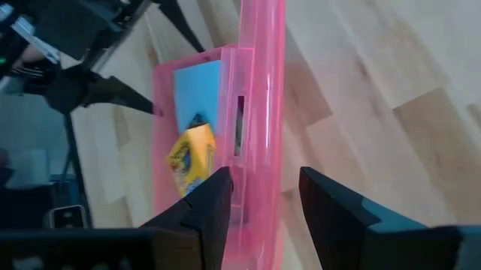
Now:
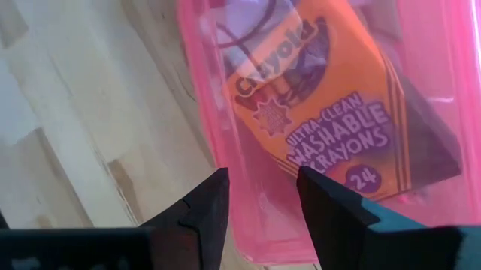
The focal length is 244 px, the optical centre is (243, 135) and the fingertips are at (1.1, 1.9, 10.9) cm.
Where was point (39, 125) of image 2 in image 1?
[124, 194]
